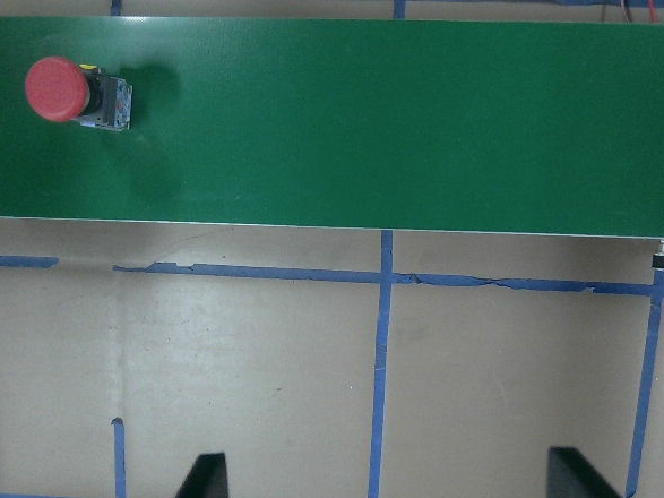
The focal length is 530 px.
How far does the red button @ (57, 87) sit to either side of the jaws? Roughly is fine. Should be 0.19 m to the left.
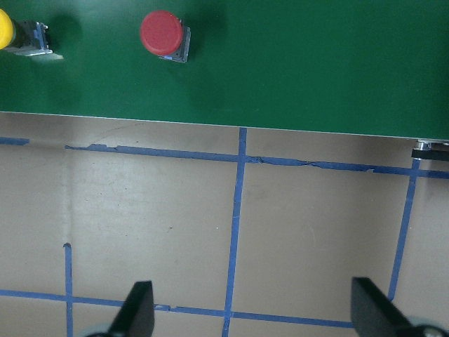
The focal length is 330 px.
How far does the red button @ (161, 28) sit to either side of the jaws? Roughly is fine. Should be 0.07 m to the left.
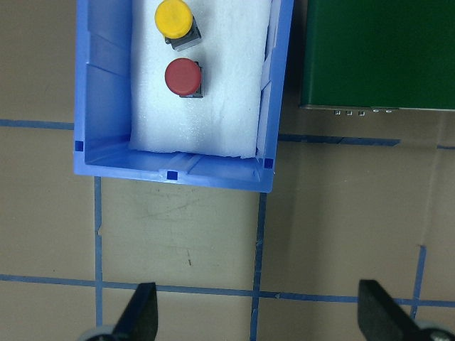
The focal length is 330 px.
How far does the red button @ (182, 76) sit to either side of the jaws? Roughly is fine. Should be 0.06 m to the left.
